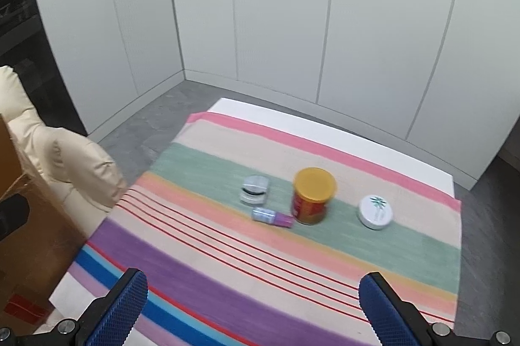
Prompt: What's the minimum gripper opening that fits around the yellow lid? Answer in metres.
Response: Just about 0.057 m.

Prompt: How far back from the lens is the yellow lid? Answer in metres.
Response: 0.323 m.

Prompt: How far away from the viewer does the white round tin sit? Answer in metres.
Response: It's about 0.359 m away.

